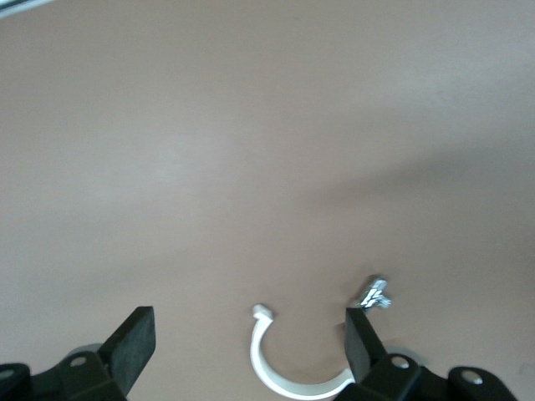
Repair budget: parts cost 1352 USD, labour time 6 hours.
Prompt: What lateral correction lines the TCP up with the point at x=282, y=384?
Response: Right: 2.8 cm.

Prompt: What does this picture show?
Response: It shows my two black gripper fingers over a plain beige-grey surface, with a curved white object and a shiny metallic piece by the right finger.

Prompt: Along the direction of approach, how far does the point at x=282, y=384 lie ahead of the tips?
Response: 31.7 cm.

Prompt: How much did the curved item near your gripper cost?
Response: I can't tell from the photo.

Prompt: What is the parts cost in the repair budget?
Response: 1352 USD

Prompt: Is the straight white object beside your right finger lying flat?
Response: The white object there is curved, not straight.

